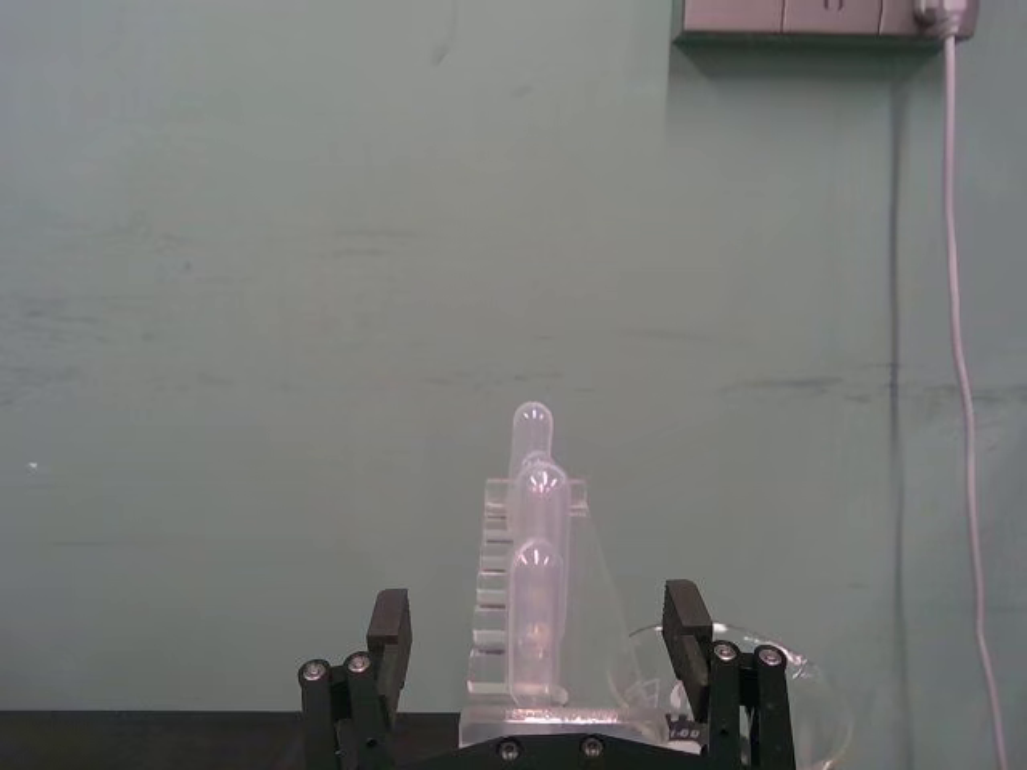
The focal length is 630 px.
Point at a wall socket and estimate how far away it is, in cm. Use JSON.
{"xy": [732, 24], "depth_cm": 53.4}
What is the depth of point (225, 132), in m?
0.562
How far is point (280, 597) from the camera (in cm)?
67.9
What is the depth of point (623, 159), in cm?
58.2
